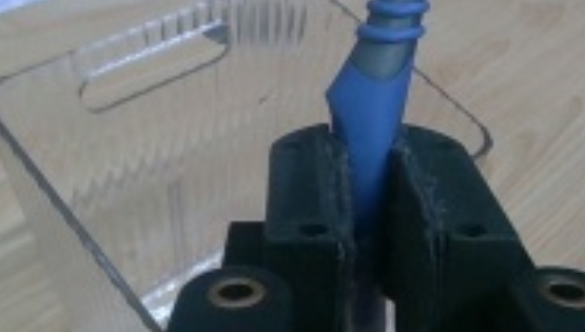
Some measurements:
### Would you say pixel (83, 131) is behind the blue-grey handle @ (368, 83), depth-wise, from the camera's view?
yes

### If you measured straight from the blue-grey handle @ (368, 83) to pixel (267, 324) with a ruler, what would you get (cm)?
4.4 centimeters

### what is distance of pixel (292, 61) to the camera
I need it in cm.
24.6 centimeters

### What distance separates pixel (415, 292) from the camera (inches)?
3.3 inches

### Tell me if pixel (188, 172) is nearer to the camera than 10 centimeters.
no

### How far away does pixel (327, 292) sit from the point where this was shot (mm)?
79 millimeters

